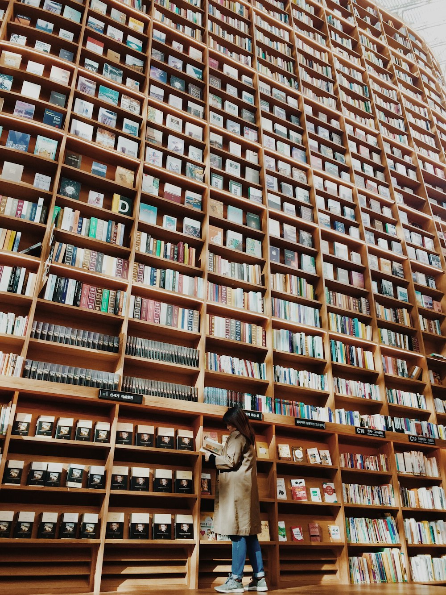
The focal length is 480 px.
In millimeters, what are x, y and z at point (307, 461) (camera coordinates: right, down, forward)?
(766, 1495, 4387)

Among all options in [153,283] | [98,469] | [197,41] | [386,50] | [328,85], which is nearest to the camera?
[98,469]

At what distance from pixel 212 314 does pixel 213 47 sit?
3.49 metres

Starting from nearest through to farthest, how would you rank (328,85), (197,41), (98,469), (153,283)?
1. (98,469)
2. (153,283)
3. (197,41)
4. (328,85)

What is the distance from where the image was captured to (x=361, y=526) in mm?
4402

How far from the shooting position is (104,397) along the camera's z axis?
347 cm

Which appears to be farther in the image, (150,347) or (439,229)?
(439,229)

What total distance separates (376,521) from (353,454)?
62 centimetres

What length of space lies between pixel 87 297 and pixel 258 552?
7.29 ft

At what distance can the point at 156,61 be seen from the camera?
5.27m

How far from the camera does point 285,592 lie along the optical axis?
9.77 feet

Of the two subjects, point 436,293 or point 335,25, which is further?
point 335,25

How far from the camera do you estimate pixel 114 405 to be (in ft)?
11.7

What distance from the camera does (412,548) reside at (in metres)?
4.76

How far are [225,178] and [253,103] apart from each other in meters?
1.40

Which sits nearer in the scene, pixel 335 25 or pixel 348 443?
pixel 348 443

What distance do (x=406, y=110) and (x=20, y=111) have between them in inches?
248

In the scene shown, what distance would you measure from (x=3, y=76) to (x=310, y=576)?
5029 millimetres

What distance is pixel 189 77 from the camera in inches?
217

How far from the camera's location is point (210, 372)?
4.16m

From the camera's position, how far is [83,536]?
316 cm

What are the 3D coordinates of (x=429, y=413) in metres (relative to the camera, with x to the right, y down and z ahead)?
(2.38, 1.33, 5.55)

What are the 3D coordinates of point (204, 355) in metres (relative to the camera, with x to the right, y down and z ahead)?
(-0.16, 0.51, 4.20)
